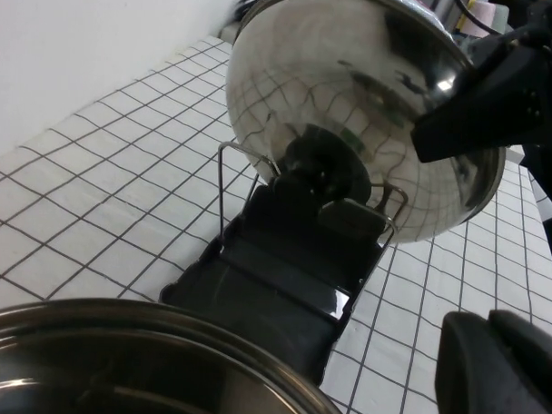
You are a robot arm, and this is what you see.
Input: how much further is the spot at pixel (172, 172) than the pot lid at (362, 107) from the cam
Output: 10.8 inches
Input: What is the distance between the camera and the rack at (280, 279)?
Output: 18.9 inches
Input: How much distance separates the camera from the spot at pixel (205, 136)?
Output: 25.8 inches
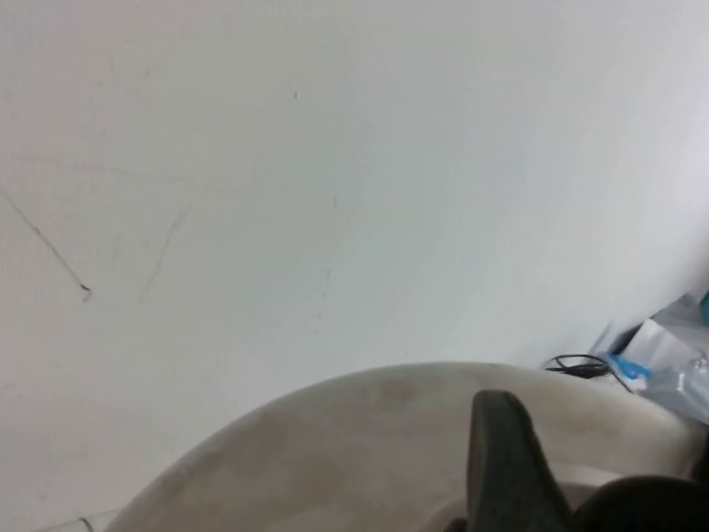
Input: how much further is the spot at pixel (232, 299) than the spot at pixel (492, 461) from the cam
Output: 14.3 inches
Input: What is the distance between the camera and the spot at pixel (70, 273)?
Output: 13.9 inches
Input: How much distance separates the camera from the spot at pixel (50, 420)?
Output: 16.2 inches
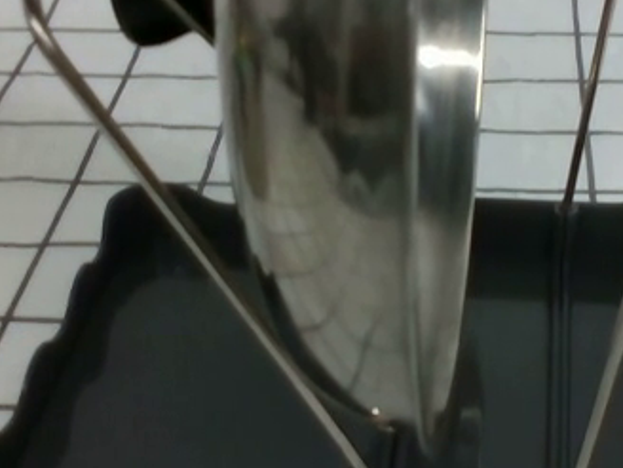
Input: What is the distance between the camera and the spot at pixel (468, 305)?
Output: 14.9 inches
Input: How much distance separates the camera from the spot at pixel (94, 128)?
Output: 18.8 inches
